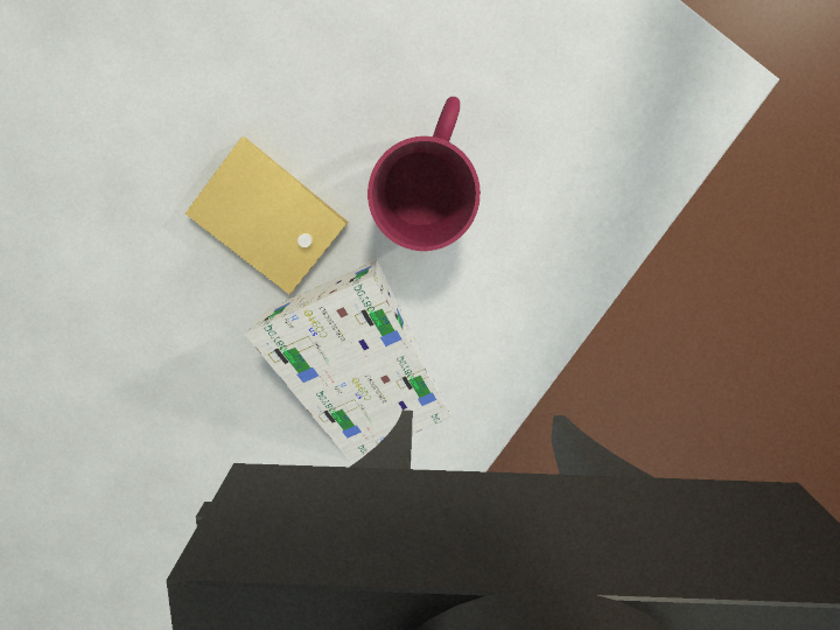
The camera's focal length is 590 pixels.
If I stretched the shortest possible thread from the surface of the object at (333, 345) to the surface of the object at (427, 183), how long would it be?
3 cm.
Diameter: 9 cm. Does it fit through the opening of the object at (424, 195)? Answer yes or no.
No.
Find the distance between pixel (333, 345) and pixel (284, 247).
9 cm.
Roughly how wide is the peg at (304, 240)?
1 cm.
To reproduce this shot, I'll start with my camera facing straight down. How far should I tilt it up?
15°.
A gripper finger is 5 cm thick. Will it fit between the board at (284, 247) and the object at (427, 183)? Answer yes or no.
No.
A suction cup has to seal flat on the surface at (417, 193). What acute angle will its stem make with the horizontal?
90°.
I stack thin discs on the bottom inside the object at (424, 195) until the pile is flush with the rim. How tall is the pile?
8 cm.
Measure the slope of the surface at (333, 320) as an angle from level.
26°.
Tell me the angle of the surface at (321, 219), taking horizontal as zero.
0°.
